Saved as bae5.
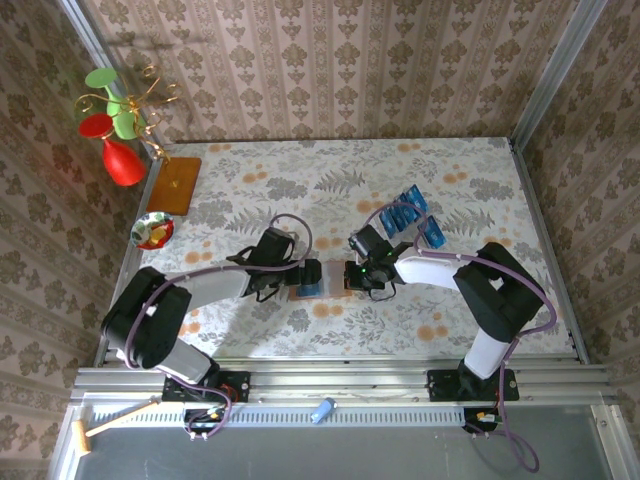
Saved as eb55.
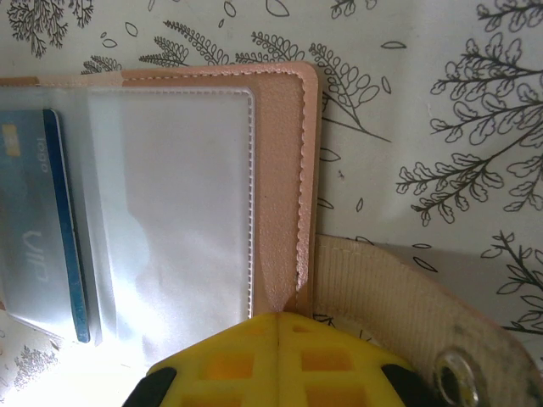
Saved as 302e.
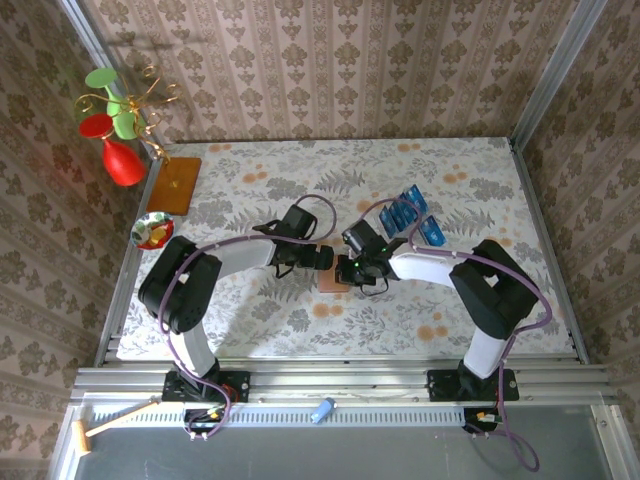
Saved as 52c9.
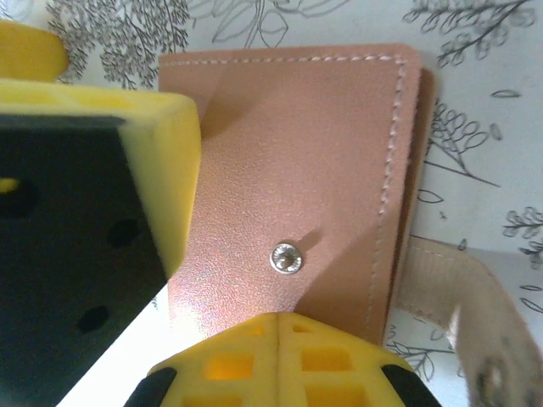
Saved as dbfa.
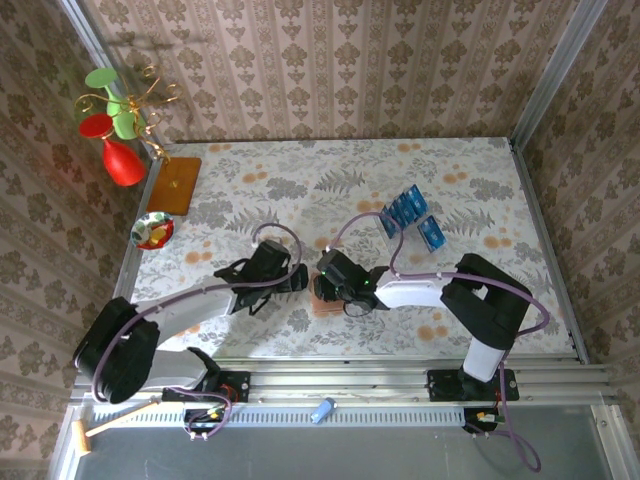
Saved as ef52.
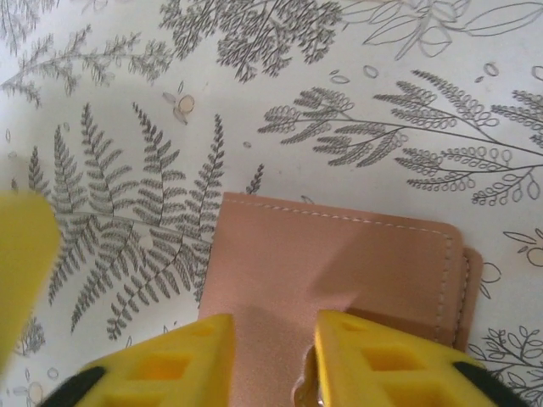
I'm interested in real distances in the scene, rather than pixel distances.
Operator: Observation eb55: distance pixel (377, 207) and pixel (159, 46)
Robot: That's roughly 3.0 in.
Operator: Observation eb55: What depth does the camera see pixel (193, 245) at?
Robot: Roughly 3.8 in.
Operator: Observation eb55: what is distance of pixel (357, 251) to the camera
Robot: Pixel (357, 251) sits about 3.2 in away.
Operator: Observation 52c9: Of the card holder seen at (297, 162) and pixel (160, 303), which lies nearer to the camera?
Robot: Going with the card holder seen at (297, 162).
